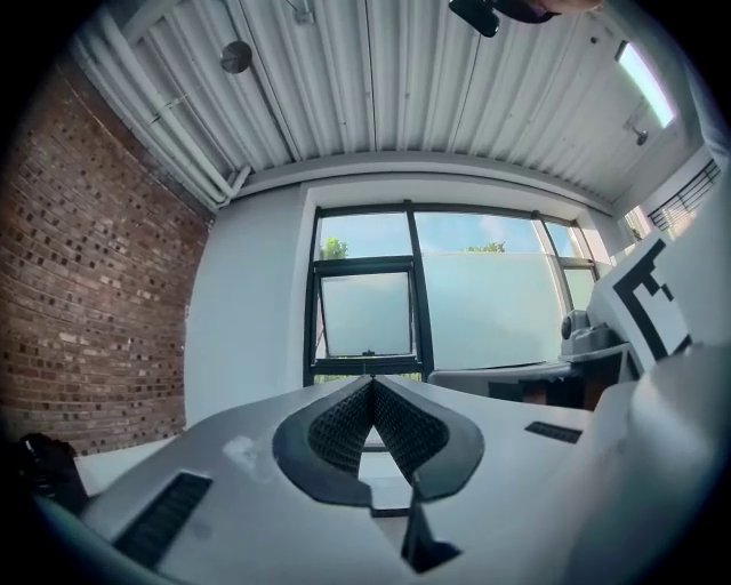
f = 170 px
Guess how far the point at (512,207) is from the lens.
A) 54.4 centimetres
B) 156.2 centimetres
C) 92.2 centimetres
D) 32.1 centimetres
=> B) 156.2 centimetres
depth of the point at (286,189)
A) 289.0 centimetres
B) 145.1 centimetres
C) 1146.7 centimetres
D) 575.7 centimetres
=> B) 145.1 centimetres
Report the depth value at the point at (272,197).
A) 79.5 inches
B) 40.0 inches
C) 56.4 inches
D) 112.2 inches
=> C) 56.4 inches
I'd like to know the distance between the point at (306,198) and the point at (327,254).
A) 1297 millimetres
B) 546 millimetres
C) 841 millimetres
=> B) 546 millimetres
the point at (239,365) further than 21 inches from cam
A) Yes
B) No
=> A) Yes
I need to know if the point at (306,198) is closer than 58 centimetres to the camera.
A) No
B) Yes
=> A) No
